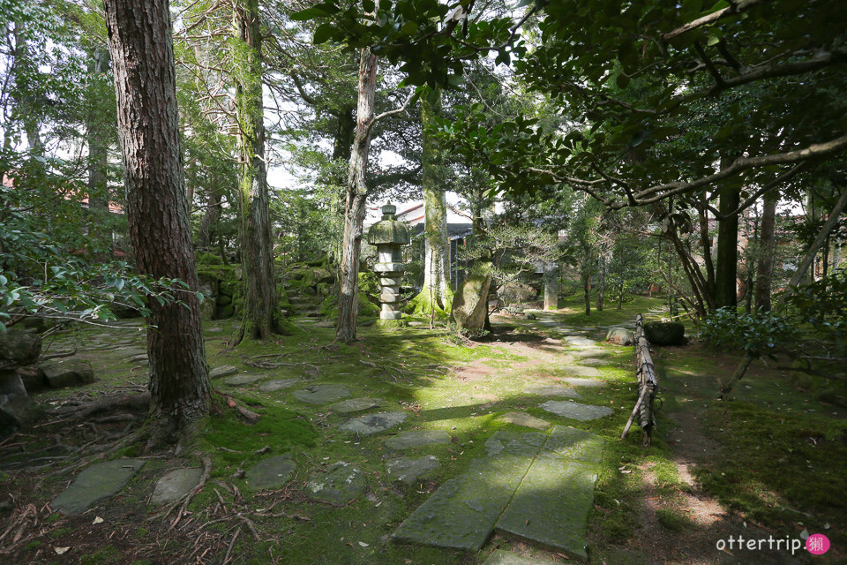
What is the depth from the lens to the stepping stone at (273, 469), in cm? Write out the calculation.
Opposite edges: (246, 479), (296, 467)
Real size across the view ≈ 33.7 cm
Size in pixels = √((296 - 246)² + (479 - 467)²) = 51 px
Focal length ≈ 390 px
Depth = focal length · real size / size in pixels = 390 · 33.7 / 51 = 257.7 cm
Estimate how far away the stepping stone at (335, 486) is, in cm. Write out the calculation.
Opposite edges: (306, 484), (366, 484)
Real size across the view ≈ 38.4 cm
Size in pixels = 366 - 306 = 60 px
Depth = focal length · real size / size in pixels = 390 · 38.4 / 60 = 249.6 cm
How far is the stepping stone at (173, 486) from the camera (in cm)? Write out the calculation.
Opposite edges: (150, 500), (201, 469)
Real size across the view ≈ 36.6 cm
Size in pixels = √((201 - 150)² + (500 - 469)²) = 60 px
Depth = focal length · real size / size in pixels = 390 · 36.6 / 60 = 237.9 cm
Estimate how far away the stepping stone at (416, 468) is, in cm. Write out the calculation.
Opposite edges: (387, 468), (440, 464)
Real size across the view ≈ 36.8 cm
Size in pixels = √((440 - 387)² + (468 - 464)²) = 53 px
Depth = focal length · real size / size in pixels = 390 · 36.8 / 53 = 270.8 cm
